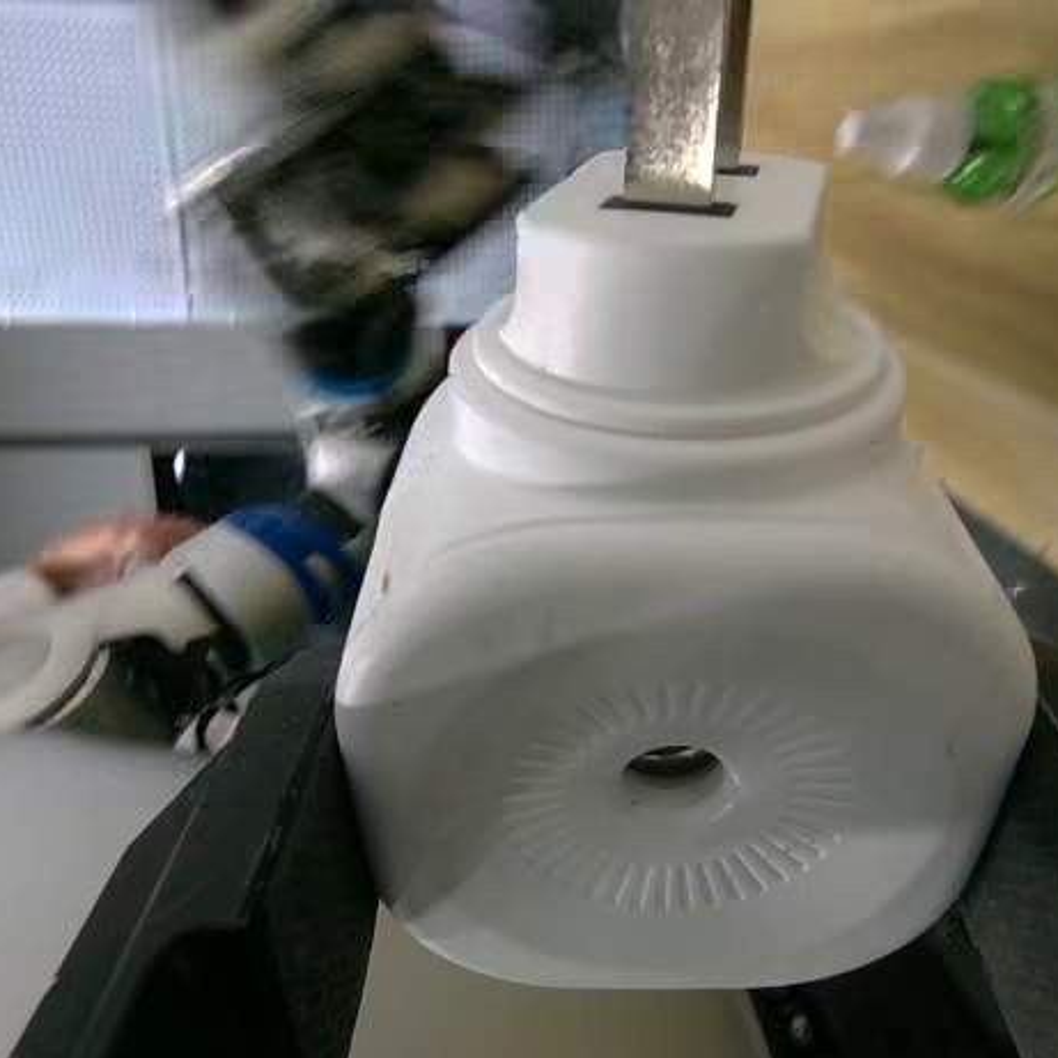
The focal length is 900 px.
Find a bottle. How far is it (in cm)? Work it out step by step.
Location: (997, 143)
Edge pixels: (960, 95), (960, 200)
Size in pixels = 200 - 95 = 105 px
Real size ≈ 3.7 cm
Depth = focal length · real size / size in pixels = 900 · 3.7 / 105 = 31.7 cm
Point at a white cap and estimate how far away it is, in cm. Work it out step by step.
Location: (914, 136)
Edge pixels: (836, 139), (969, 139)
Size in pixels = 969 - 836 = 133 px
Real size ≈ 4.7 cm
Depth = focal length · real size / size in pixels = 900 · 4.7 / 133 = 31.8 cm
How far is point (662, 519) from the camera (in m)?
0.065
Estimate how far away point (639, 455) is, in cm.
6.4
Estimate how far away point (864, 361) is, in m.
0.071
